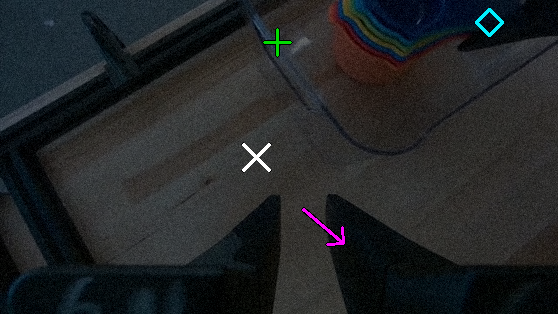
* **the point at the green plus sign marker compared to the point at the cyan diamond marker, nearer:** point at the cyan diamond marker
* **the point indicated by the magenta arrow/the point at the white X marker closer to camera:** point indicated by the magenta arrow
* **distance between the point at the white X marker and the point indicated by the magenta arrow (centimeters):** 18.0
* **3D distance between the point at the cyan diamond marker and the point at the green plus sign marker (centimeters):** 17.5
